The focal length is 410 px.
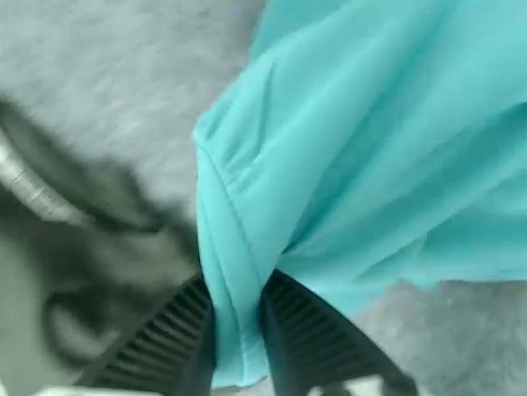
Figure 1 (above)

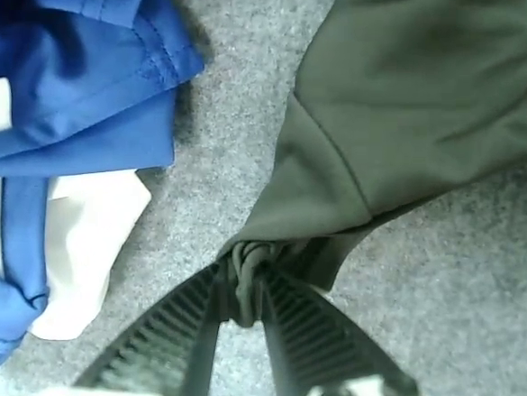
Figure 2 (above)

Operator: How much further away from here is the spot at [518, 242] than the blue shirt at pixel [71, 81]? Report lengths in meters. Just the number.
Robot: 0.022
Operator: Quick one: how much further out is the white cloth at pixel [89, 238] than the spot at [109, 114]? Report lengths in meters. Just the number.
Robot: 0.021
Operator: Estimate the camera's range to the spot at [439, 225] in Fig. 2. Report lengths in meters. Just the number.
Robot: 0.160
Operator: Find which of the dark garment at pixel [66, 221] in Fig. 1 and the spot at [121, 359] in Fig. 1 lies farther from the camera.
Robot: dark garment at pixel [66, 221] in Fig. 1
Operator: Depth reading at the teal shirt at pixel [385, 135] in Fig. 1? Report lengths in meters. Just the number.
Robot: 0.136
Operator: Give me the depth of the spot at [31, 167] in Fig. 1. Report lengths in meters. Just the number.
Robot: 0.213
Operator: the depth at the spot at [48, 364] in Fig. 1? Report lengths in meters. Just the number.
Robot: 0.186
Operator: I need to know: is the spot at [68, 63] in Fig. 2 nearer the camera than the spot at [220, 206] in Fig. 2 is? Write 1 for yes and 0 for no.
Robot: 1
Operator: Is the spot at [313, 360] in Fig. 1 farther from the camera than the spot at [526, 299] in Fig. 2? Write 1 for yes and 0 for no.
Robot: 0
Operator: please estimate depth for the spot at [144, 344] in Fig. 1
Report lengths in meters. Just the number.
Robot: 0.091
